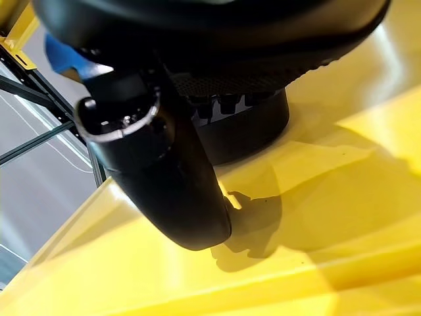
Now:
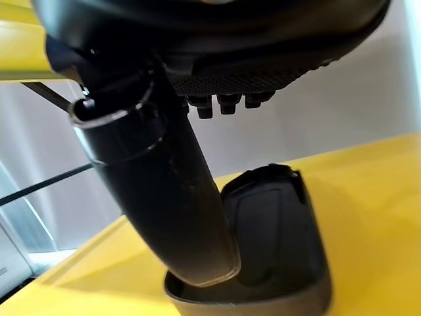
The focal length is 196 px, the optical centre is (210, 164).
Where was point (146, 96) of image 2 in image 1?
on the gripper
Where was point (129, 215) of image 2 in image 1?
on the gripper
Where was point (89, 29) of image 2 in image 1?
on the gripper
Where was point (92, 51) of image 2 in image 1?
on the gripper
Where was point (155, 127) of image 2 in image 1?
on the gripper
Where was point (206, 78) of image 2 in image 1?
on the gripper
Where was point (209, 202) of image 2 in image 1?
on the gripper
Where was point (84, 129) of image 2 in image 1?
on the gripper
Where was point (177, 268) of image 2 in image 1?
on the gripper
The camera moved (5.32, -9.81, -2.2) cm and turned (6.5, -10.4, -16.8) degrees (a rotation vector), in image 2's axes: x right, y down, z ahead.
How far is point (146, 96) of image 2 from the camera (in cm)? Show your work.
Match in image 1: it moves with the camera, so can't triangulate
Estimated depth ≈ 4.9 cm
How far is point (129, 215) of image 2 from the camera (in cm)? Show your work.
Match in image 1: it moves with the camera, so can't triangulate
Estimated depth ≈ 6.1 cm
